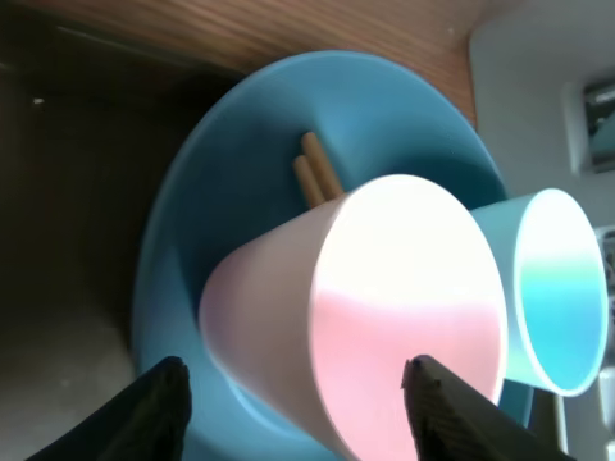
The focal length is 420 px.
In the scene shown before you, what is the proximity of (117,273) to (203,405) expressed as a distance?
0.056 metres

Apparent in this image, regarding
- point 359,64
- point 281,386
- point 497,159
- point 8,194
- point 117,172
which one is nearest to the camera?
point 281,386

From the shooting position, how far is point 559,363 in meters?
0.163

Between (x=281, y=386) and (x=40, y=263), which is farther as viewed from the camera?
(x=40, y=263)

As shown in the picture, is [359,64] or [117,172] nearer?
[117,172]

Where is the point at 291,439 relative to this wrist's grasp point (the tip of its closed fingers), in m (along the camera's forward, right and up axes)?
(0.079, -0.003, -0.054)

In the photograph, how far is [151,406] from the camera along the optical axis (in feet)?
0.254

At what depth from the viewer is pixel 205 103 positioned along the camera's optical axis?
17.4cm

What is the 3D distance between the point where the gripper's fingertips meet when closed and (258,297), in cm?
2.1

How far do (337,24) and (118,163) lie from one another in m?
0.150

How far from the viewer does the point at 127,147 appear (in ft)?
0.497

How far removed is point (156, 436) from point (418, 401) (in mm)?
52

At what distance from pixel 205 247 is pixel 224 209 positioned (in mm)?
18

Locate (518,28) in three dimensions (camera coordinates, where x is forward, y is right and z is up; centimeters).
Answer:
(29.0, 14.5, 13.9)

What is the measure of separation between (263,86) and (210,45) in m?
0.061

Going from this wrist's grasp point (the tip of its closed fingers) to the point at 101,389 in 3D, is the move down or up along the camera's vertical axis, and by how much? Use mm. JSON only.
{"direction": "down", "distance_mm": 20}

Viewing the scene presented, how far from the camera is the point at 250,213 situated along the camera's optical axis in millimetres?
175

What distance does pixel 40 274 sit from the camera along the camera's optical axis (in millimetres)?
130

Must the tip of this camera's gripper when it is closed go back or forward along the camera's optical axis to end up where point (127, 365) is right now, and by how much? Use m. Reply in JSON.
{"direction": "forward", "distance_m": 0.048}

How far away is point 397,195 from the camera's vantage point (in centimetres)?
10.7

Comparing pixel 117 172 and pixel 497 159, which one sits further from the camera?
pixel 497 159

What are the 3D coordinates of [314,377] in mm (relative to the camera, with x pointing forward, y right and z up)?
(83, 1, -29)

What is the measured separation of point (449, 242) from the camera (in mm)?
121

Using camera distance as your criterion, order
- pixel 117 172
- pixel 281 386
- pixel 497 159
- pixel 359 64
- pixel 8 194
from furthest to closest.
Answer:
pixel 497 159, pixel 359 64, pixel 117 172, pixel 8 194, pixel 281 386

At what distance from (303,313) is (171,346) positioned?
0.068m

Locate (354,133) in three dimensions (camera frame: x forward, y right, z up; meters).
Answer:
(0.202, 0.022, 0.047)

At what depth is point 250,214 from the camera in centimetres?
17.5
